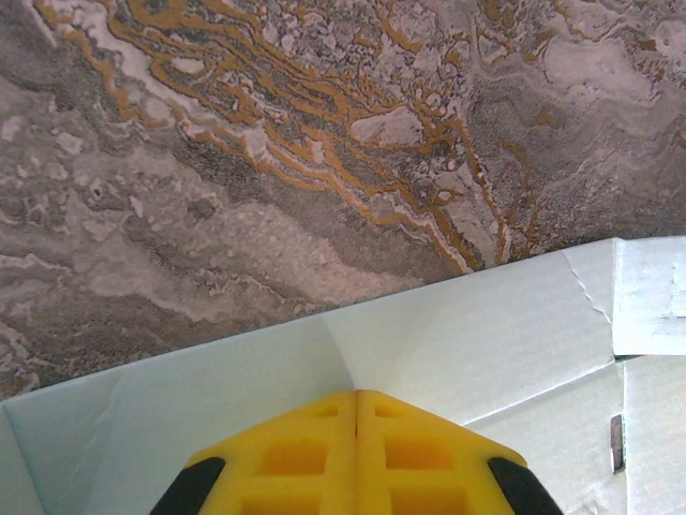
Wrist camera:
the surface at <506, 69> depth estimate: 9.9 cm.
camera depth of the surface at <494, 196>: 10.3 cm.
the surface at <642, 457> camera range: 13.6 cm.
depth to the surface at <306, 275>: 8.9 cm.
